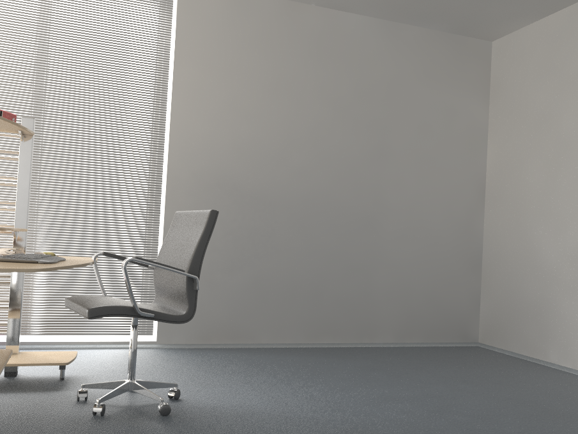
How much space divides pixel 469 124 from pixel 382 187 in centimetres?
116

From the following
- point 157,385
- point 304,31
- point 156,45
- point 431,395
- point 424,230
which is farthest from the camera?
point 424,230

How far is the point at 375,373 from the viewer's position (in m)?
4.03

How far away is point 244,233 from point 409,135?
72.1 inches

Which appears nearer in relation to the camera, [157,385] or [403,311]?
[157,385]

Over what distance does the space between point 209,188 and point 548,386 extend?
292 cm

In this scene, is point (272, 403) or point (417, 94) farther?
point (417, 94)

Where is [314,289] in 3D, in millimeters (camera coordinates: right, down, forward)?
(223, 633, 4959)

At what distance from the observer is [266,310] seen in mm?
4801

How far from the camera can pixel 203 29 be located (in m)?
4.67

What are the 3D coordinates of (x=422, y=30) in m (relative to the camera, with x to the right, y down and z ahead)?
(1.26, -1.76, 5.40)

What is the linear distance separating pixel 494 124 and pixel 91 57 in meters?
3.73

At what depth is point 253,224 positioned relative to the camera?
15.7 feet

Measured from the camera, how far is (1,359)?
258cm

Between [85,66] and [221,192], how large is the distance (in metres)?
1.45

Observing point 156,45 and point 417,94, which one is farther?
point 417,94

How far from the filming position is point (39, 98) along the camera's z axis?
429 centimetres

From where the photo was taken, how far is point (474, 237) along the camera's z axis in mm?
5552

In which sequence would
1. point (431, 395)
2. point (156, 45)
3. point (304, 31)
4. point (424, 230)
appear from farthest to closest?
point (424, 230), point (304, 31), point (156, 45), point (431, 395)

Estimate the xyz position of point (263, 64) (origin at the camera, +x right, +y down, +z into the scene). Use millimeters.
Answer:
(-218, -1300, 4844)

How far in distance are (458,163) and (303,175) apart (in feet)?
5.28

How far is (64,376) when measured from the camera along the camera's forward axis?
335cm

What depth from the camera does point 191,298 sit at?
290cm
